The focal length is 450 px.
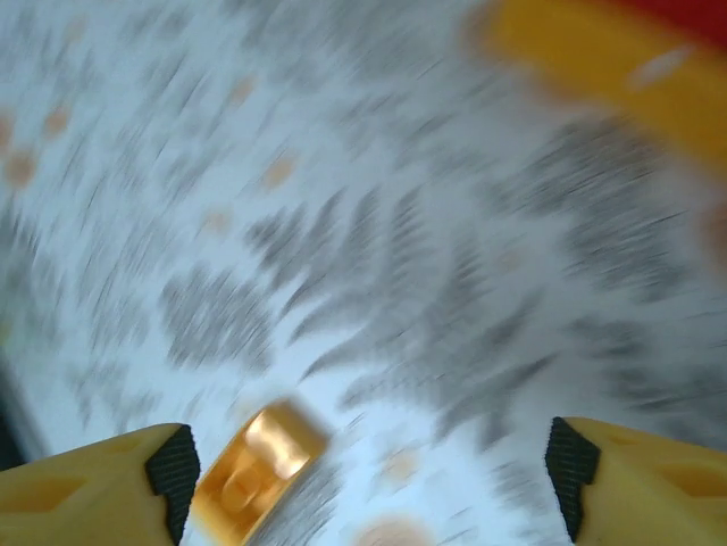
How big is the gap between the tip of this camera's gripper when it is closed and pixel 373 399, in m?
0.107

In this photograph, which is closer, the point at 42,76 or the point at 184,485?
the point at 184,485

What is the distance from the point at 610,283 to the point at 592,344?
0.086 feet

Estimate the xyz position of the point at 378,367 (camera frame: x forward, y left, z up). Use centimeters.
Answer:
(20.0, -0.5, -4.3)

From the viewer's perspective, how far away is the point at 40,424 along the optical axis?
24.1 cm

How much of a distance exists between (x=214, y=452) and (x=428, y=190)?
16.2 centimetres

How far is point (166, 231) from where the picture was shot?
24.4 cm

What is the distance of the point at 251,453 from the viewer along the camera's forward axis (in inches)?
7.29

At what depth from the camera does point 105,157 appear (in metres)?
0.266

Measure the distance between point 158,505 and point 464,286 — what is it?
14.8 centimetres

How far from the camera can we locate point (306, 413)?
0.204 metres

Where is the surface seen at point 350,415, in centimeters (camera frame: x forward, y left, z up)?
(19.9, 0.7, -6.4)

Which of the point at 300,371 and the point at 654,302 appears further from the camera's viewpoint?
the point at 300,371

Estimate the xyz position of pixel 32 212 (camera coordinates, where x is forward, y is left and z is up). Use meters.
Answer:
(0.273, 0.209, 0.038)

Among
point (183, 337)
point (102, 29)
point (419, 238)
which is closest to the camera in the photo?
point (419, 238)

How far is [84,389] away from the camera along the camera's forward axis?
9.36 inches

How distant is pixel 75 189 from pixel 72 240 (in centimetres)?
3.3

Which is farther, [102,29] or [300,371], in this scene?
[102,29]

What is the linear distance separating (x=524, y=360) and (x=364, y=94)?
5.97 inches

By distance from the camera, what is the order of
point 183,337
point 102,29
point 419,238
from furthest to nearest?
1. point 102,29
2. point 183,337
3. point 419,238

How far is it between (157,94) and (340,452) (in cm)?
23.0

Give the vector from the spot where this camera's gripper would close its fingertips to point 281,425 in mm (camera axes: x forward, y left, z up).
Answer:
(96, 38, -30)

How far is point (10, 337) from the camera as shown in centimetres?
25.8

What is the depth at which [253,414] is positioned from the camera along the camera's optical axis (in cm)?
21.0

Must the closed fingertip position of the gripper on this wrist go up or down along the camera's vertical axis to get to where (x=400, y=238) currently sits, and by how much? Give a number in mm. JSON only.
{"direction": "up", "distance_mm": 52}

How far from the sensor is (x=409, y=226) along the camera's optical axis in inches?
8.23

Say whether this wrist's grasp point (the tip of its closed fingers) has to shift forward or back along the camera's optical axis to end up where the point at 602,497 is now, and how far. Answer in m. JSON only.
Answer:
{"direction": "back", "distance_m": 0.019}
